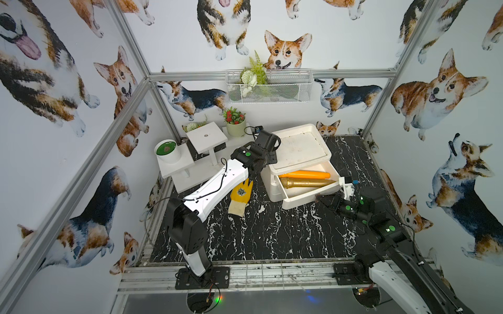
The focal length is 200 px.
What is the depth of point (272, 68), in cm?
94.3
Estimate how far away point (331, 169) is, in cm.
82.0
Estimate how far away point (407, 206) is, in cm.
93.1
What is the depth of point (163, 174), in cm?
87.5
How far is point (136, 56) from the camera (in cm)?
84.6
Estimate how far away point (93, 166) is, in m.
0.591
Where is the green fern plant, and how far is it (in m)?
(256, 74), 0.825 m
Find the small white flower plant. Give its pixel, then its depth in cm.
(191, 126), 106.9 cm
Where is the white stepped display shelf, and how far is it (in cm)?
(183, 173), 100.5 cm
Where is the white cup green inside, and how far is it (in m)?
(168, 150), 0.869 m
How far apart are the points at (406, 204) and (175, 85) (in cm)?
127.7
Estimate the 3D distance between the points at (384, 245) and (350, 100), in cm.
79.2
